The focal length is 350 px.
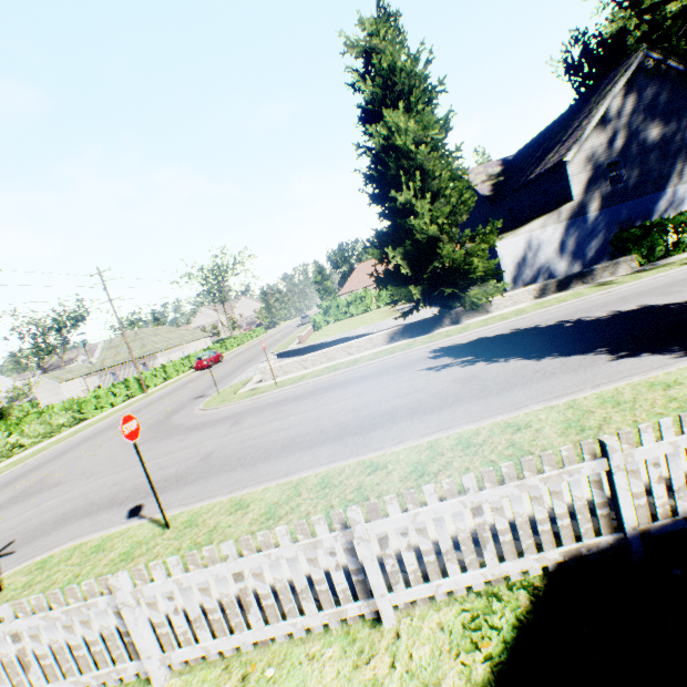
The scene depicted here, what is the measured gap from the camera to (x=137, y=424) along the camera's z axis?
6671 mm

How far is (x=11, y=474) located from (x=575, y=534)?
22.2 meters

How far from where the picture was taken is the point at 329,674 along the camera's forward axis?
3341 mm

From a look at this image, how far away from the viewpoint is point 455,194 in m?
17.7

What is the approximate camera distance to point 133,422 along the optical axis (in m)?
6.57

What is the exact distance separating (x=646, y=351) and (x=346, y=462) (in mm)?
7320

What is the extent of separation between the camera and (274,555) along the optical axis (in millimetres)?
3560

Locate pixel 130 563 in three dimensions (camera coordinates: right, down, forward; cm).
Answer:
(-359, 369, 600)

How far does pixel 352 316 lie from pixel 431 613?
152ft

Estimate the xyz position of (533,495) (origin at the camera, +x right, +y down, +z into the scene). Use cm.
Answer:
(185, 149, 348)

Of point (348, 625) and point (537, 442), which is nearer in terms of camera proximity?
point (348, 625)

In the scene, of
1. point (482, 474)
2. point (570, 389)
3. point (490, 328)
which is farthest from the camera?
point (490, 328)

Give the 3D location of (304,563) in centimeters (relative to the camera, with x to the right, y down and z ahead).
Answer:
(-52, 291, 473)

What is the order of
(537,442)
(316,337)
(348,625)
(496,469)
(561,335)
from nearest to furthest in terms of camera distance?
(348,625) < (496,469) < (537,442) < (561,335) < (316,337)

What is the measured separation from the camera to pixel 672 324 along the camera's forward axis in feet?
30.6

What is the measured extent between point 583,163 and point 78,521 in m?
28.0

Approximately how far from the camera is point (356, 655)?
3.44m

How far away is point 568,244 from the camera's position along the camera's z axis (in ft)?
69.9

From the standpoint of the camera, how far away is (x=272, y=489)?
7.01 metres

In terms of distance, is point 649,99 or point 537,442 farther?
point 649,99

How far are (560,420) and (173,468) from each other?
9.93 m

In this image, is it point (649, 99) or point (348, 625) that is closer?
point (348, 625)

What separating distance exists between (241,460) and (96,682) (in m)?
5.55
